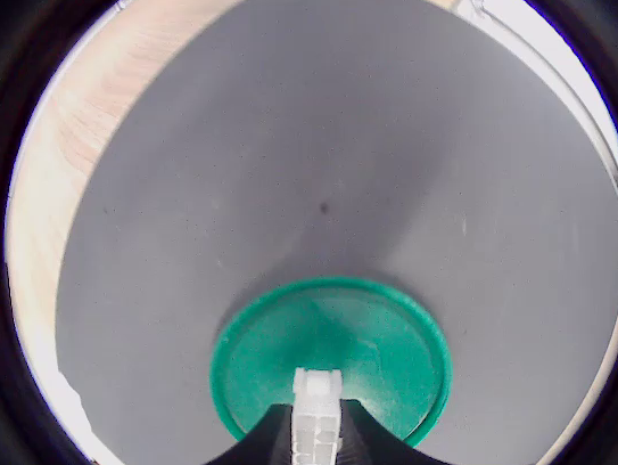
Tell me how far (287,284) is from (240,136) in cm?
5.8

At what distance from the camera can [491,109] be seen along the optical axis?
113 mm

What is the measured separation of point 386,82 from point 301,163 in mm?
52

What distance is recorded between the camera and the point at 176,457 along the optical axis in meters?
0.100

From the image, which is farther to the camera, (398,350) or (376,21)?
(376,21)

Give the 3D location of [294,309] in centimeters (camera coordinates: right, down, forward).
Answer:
(-0.5, 2.5, 10.4)

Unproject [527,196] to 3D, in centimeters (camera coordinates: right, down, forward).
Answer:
(9.4, -1.7, 10.7)

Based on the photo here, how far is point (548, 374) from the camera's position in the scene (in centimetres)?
9.4

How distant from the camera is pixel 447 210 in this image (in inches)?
4.26

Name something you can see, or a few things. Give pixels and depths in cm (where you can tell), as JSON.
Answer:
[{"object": "green lid", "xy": [332, 353], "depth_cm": 10.2}, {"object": "white terminal", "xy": [318, 422]}]

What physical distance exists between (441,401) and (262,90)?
0.472 ft

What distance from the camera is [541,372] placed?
0.095 m

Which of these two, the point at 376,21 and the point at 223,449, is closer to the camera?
the point at 223,449

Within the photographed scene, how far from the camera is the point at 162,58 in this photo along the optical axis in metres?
0.129

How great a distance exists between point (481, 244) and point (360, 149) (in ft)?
0.190

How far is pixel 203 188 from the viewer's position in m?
0.114

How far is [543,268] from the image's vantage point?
0.335 ft
